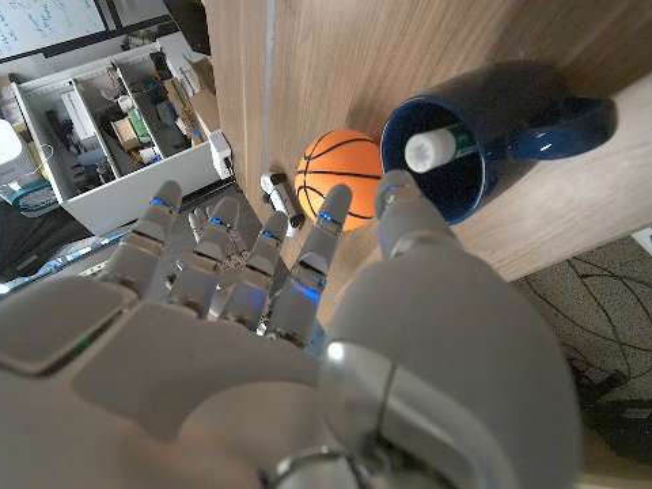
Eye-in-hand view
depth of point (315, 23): 39 cm
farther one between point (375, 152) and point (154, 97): Point (154, 97)
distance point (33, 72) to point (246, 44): 221 cm
